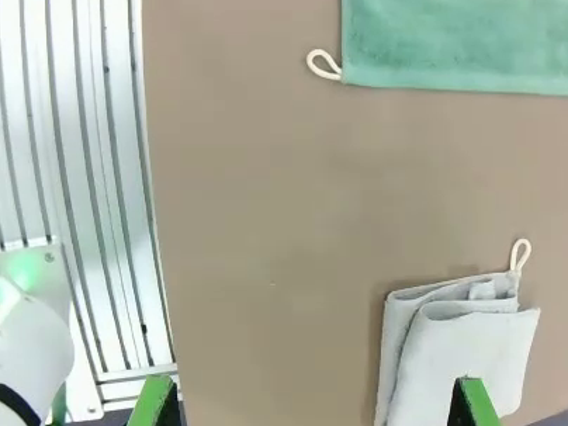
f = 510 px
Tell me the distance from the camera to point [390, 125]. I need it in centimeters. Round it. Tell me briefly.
Depth: 44 centimetres.

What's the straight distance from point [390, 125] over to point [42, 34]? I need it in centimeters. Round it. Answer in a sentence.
My estimate is 37 centimetres.

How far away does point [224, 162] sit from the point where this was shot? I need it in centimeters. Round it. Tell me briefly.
42 centimetres, roughly.

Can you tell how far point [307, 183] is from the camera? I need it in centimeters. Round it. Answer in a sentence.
That's 44 centimetres.

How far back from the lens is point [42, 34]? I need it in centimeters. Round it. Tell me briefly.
About 48 centimetres from the camera.

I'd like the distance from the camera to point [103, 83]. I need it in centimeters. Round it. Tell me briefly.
About 51 centimetres.

